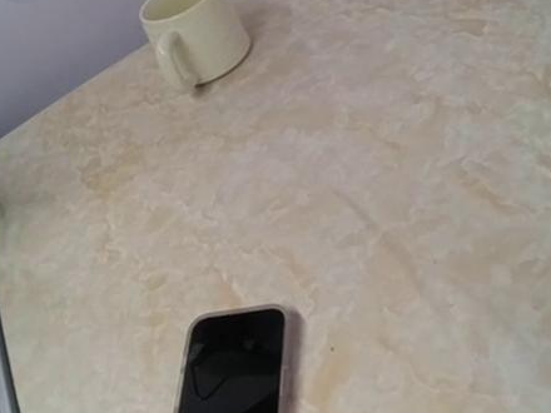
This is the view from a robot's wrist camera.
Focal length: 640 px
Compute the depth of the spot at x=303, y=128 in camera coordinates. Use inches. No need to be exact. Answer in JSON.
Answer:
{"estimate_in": 22}
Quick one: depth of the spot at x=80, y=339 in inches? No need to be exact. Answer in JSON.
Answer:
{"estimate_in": 19}
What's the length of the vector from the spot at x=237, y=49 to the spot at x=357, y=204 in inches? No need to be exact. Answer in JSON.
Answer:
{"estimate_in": 11}
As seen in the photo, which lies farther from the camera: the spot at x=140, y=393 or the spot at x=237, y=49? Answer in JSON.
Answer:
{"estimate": "spot at x=237, y=49"}
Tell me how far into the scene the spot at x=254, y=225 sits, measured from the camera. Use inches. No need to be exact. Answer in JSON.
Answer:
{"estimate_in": 20}
